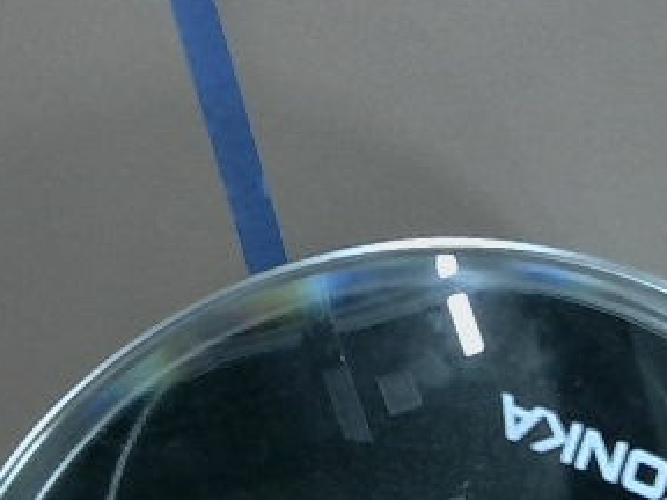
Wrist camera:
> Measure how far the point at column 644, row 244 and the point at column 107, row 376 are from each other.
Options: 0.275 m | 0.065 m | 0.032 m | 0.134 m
0.134 m
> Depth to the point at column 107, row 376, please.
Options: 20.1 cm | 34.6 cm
20.1 cm
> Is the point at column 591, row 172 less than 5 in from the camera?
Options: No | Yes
No
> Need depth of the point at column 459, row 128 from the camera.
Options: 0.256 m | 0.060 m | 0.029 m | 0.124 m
0.256 m
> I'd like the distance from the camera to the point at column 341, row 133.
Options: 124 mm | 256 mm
256 mm
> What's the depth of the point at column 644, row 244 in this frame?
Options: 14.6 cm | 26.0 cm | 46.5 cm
26.0 cm
